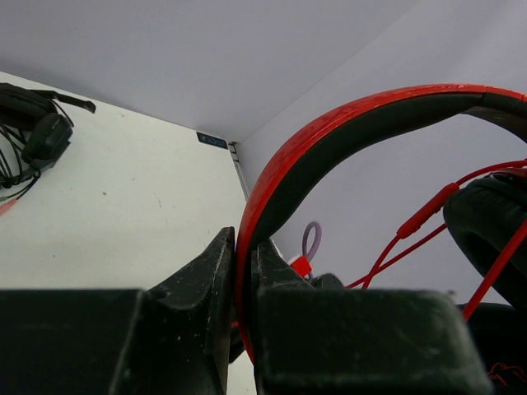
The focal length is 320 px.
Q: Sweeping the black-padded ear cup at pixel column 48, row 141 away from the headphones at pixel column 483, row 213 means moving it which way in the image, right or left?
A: left
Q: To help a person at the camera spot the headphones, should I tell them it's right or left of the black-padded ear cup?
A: right
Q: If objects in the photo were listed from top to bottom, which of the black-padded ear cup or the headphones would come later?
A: the headphones
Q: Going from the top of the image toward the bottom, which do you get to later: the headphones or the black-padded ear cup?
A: the headphones
